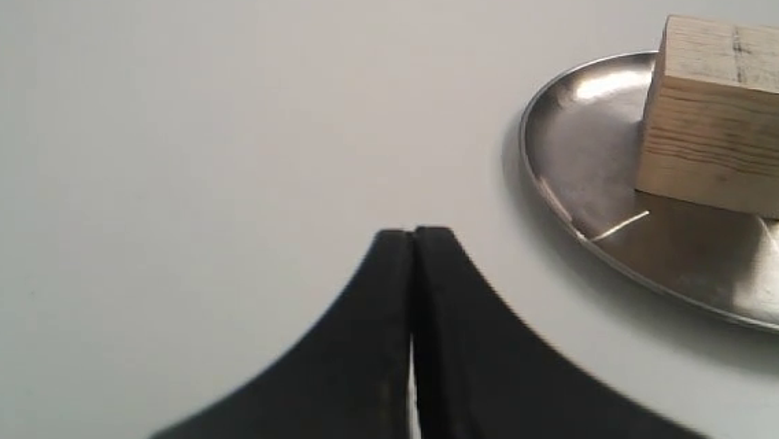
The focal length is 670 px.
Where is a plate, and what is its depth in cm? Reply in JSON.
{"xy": [761, 272], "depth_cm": 34.7}
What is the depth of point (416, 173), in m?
0.416
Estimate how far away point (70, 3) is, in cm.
61.4
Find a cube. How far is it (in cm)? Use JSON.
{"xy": [741, 96], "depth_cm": 35.0}
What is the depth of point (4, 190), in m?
0.406
